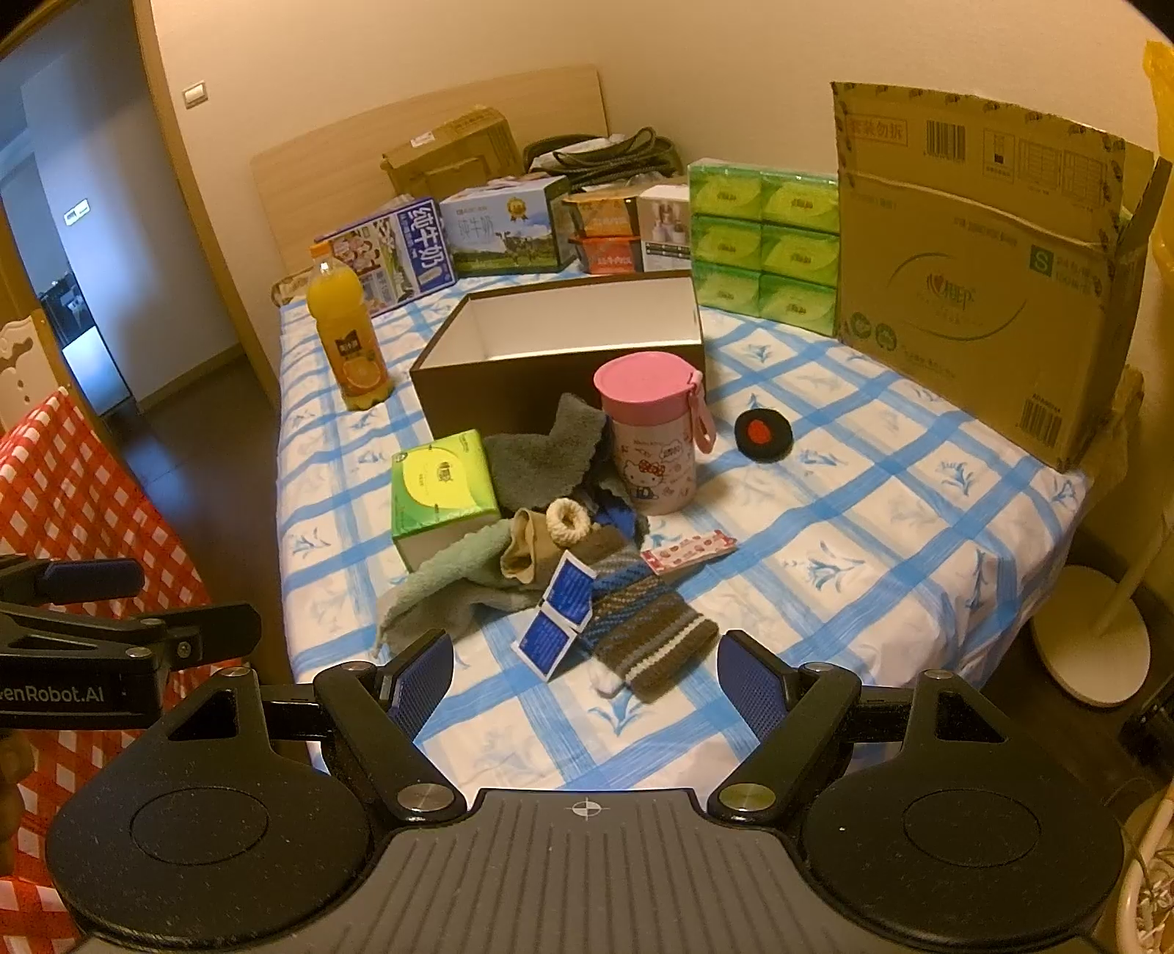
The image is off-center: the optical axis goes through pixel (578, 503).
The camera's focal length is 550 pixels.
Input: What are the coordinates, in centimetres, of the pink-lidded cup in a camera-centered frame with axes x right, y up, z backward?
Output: (5.9, 9.3, -46.0)
